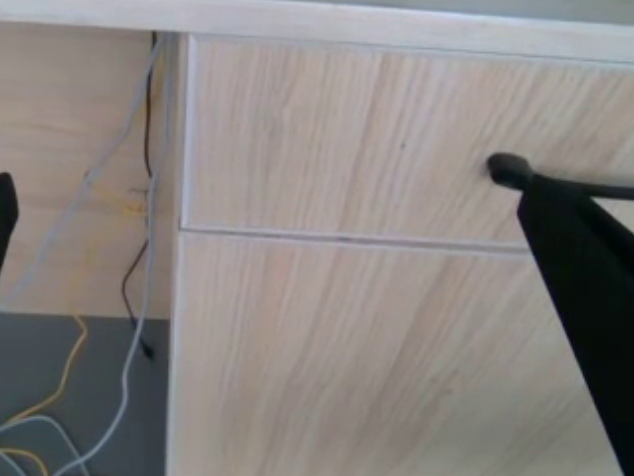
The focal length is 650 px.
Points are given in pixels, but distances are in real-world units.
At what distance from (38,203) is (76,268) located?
15.8cm

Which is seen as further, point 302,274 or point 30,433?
point 30,433

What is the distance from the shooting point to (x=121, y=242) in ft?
3.428

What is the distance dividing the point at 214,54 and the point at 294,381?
0.991 ft

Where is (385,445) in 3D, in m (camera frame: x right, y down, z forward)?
(0.058, 0.189, 0.610)

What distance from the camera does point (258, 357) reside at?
493 mm

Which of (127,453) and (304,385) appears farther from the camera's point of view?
(127,453)

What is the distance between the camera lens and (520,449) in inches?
24.98

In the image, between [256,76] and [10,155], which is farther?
[10,155]

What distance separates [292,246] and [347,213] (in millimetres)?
43

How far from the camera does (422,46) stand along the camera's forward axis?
0.302 m

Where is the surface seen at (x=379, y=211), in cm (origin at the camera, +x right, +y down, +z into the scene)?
(3.5, -1.5, 40.0)

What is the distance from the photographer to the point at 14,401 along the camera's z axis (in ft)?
3.481

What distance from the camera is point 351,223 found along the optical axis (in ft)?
1.333

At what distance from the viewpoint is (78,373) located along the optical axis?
3.642ft

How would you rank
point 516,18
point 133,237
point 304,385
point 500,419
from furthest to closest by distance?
point 133,237 > point 500,419 > point 304,385 > point 516,18

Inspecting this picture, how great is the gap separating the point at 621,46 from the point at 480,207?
0.121 m

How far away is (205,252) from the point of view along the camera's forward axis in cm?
41.0

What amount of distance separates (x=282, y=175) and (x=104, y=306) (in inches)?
35.23

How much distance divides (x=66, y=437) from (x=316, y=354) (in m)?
0.729

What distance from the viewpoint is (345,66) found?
0.308m

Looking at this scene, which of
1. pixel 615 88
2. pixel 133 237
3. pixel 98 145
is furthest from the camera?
pixel 133 237

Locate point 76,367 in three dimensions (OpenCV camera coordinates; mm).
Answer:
(-429, 234, 1117)
